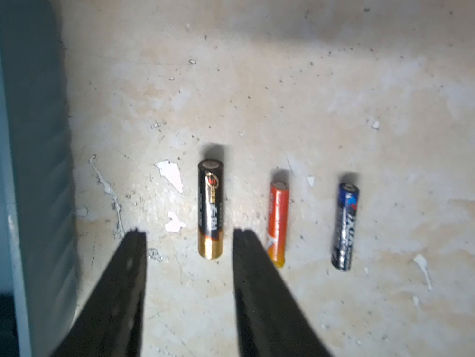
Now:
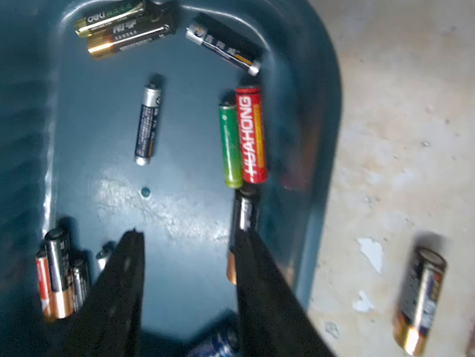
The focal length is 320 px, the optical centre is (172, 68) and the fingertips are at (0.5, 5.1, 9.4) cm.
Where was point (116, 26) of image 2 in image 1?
out of view
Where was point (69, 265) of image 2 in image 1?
out of view
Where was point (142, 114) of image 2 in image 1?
out of view
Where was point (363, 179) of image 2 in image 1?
[148, 107]
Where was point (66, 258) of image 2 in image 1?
out of view
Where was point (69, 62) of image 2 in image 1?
out of view
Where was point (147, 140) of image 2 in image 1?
out of view
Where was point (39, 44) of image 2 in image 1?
out of view
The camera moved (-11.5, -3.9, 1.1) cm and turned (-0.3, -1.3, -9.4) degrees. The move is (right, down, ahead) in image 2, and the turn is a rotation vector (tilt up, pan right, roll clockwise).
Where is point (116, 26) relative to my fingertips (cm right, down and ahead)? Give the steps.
Match in image 1: out of view, so can't triangulate
Estimated depth ≈ 17.3 cm
Right of the camera ≈ -3.1 cm
Down from the camera ≈ -2.1 cm
Offset = (right, down, depth) - fingertips = (-3.1, -2.1, 17.3) - (0.5, 5.1, 9.4) = (-3.6, -7.2, 7.9) cm
Between the fingers? no
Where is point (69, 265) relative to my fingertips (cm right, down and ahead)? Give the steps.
Match in image 1: out of view, so can't triangulate
Estimated depth ≈ 19.8 cm
Right of the camera ≈ -6.5 cm
Down from the camera ≈ 11.4 cm
Offset = (right, down, depth) - fingertips = (-6.5, 11.4, 19.8) - (0.5, 5.1, 9.4) = (-7.0, 6.3, 10.4) cm
Between the fingers? no
